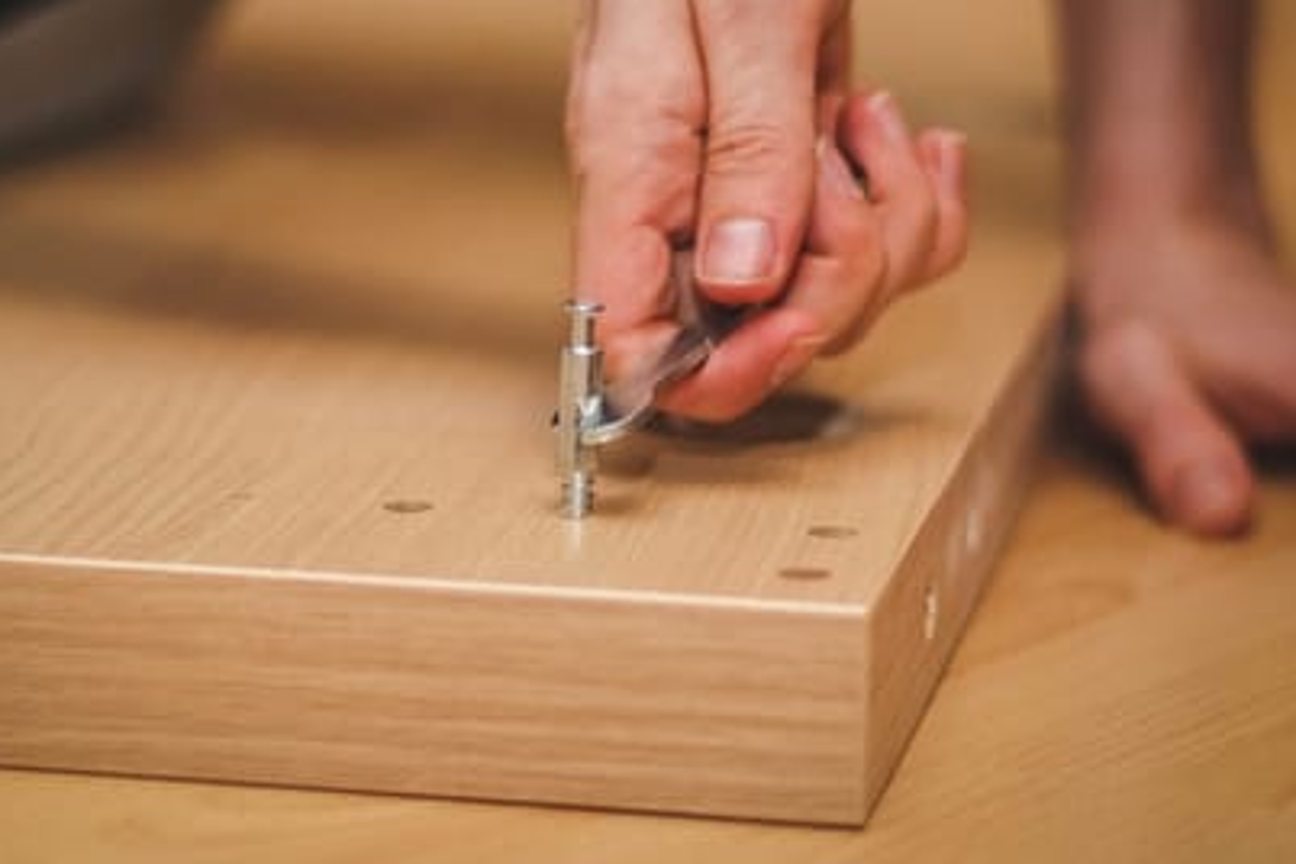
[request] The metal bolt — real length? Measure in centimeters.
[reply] 3.5
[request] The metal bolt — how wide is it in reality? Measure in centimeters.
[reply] 0.6
